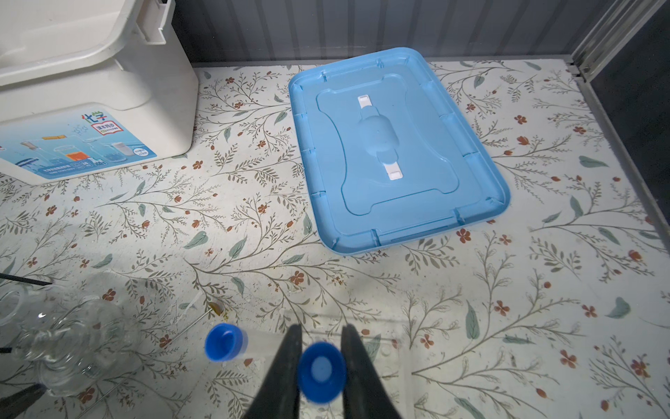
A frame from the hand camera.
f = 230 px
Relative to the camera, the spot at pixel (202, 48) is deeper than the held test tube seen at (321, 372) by 0.45 m.
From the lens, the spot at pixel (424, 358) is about 0.24 m away.
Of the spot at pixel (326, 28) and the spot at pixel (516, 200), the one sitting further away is the spot at pixel (326, 28).
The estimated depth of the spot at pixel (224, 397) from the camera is 0.24 m.
